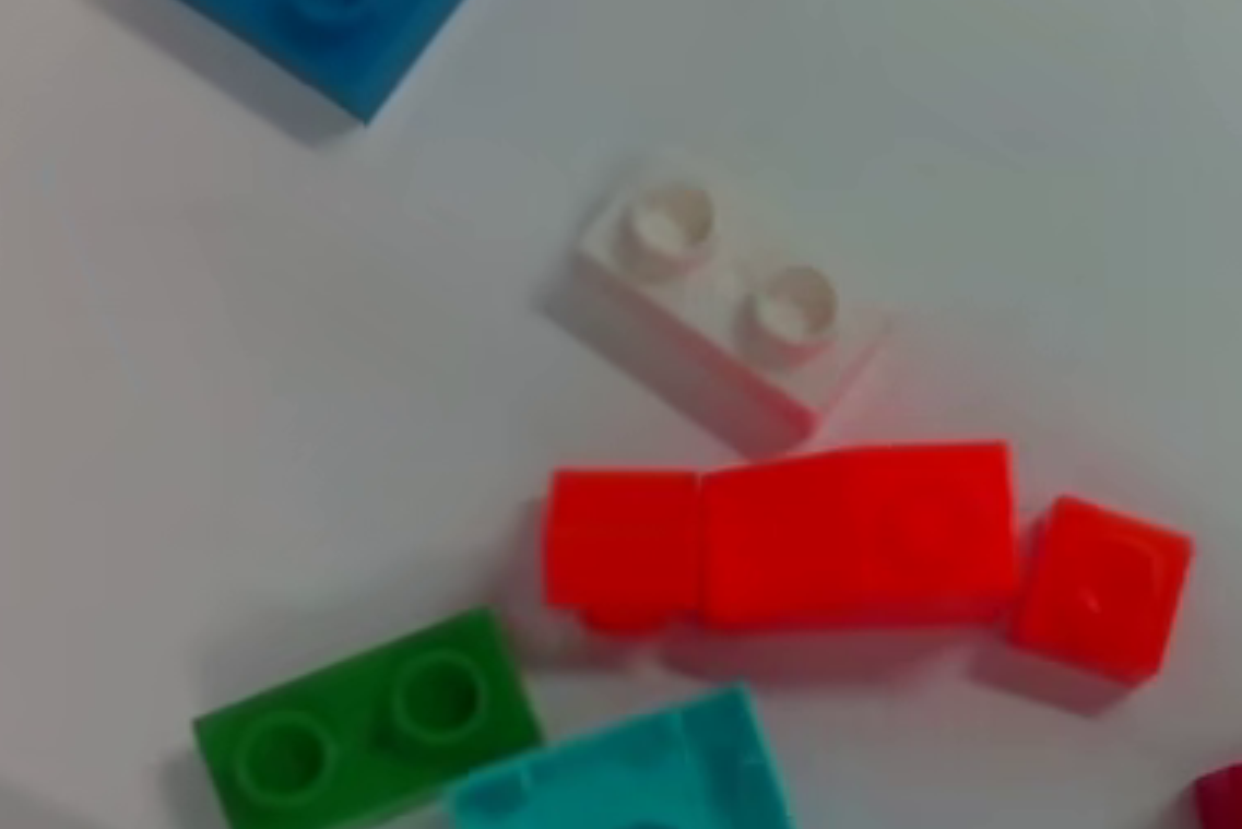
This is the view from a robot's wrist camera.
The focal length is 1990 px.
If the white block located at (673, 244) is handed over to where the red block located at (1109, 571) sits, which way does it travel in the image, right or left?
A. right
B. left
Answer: A. right
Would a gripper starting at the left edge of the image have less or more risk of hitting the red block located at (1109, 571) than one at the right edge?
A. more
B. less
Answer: B. less
